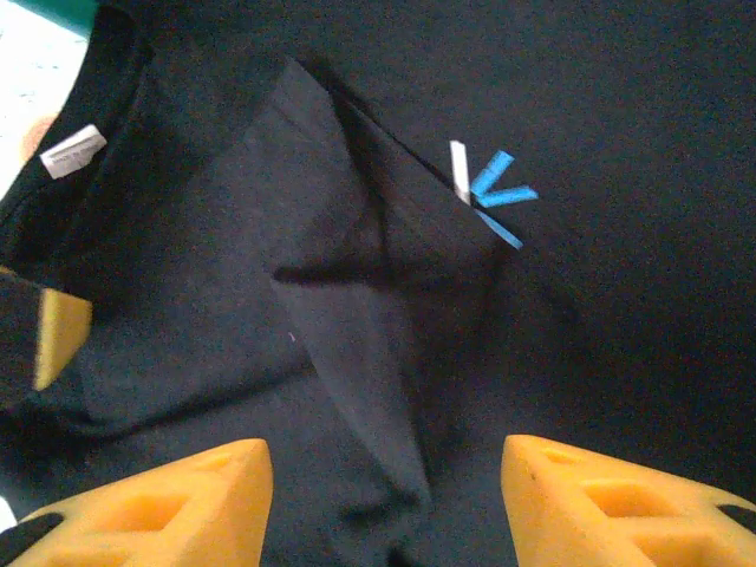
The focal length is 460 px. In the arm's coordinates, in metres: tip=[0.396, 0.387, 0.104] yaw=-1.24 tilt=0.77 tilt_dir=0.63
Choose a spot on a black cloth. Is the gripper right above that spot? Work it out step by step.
Black cloth: at (287, 272)
Going straight down, the gripper lands at: (445, 440)
Error right in the image ≈ -0.062 m
Error up in the image ≈ 0.068 m
Image right, in the arm's axes = (cos(yaw), sin(yaw)) = (cos(-1.24), sin(-1.24)) = (0.325, -0.946)
Image up, in the arm's axes = (-sin(yaw), cos(yaw)) = (0.946, 0.325)
Move = error right × image right + error up × image up = -0.062 × (0.325, -0.946) + 0.068 × (0.946, 0.325) = (0.044, 0.081) m
Target = tip + move = (0.396, 0.387) + (0.044, 0.081) = (0.440, 0.468) m
Distance to move = √(0.044² + 0.081²) = 0.092 m
Lined up (within 0.02 m)? 0.092 ≥ 0.02, so no
